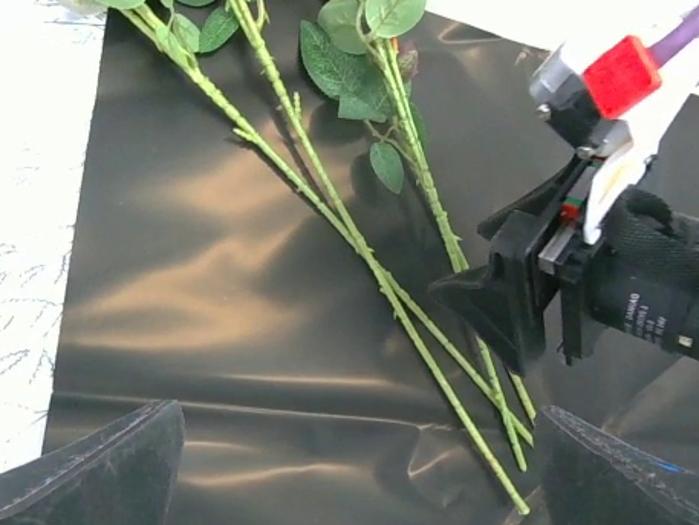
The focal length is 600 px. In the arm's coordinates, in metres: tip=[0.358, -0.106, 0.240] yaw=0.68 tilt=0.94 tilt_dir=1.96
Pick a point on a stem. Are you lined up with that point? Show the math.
Stem: at (378, 273)
Going straight down, the gripper lands at: (223, 377)
Error right in the picture ≈ 0.094 m
Error up in the picture ≈ 0.064 m
Picture right, in the arm's axes = (cos(yaw), sin(yaw)) = (cos(0.68), sin(0.68)) = (0.778, 0.629)
Picture up, in the arm's axes = (-sin(yaw), cos(yaw)) = (-0.629, 0.778)
Move = error right × picture right + error up × picture up = 0.094 × (0.778, 0.629) + 0.064 × (-0.629, 0.778) = (0.033, 0.109) m
New position = tip + move = (0.358, -0.106) + (0.033, 0.109) = (0.391, 0.003) m
Distance to move = √(0.033² + 0.109²) = 0.114 m
Lined up (within 0.02 m)? 0.114 ≥ 0.02, so no
